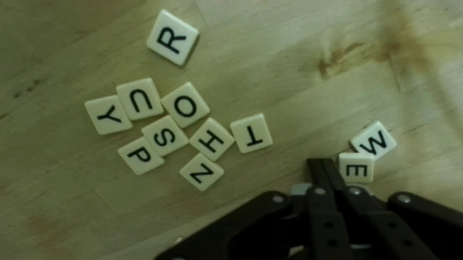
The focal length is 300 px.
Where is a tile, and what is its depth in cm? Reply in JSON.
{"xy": [106, 111], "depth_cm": 15.4}
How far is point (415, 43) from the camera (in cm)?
14.7
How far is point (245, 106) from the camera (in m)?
0.159
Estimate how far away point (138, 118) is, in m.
0.157
